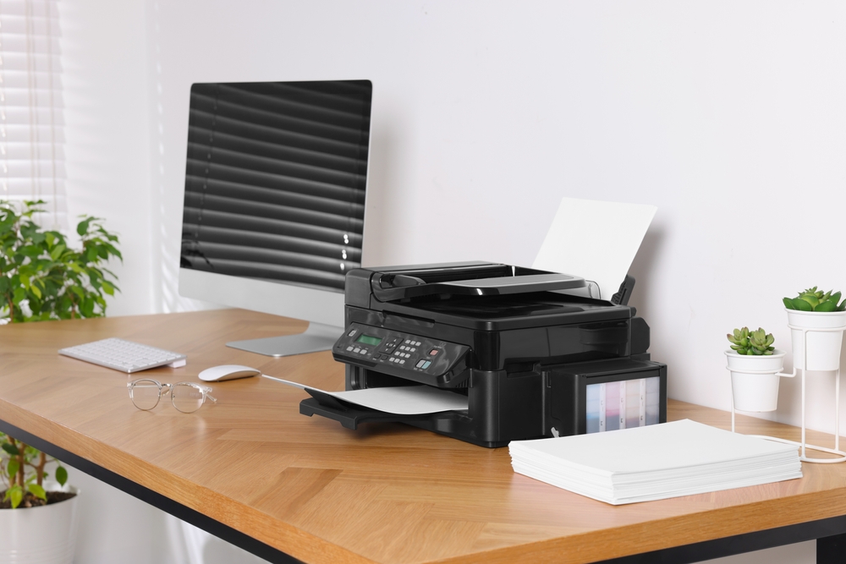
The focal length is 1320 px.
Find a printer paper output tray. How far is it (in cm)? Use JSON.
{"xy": [354, 412], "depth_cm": 185.3}
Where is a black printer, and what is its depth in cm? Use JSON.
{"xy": [497, 351], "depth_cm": 179.4}
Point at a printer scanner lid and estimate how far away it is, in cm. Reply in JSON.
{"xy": [479, 295], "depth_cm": 200.1}
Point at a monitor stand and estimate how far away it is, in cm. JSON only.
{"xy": [293, 342], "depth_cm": 259.1}
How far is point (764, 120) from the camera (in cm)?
195.6
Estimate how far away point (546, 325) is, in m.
1.838
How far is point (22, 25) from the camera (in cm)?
339.4
